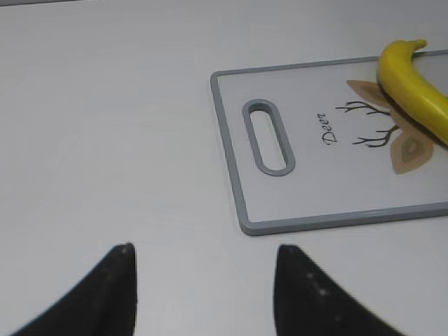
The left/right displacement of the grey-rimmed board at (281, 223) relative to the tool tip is 7.2 cm right.
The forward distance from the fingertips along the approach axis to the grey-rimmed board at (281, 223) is 23.7 cm.
